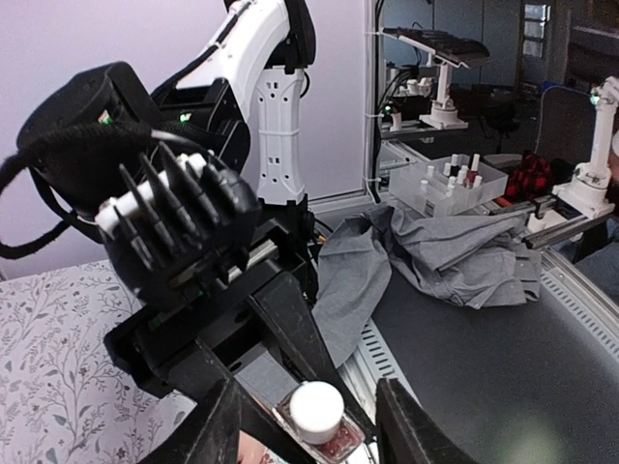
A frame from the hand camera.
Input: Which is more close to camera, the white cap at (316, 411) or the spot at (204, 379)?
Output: white cap at (316, 411)
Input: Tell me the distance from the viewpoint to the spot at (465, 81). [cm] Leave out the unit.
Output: 367.4
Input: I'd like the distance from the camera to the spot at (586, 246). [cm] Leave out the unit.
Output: 62.7
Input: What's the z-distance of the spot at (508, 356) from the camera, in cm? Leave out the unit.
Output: 38.9
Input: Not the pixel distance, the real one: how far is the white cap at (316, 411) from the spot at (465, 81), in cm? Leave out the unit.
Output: 458.2
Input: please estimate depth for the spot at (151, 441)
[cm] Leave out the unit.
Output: 31.9
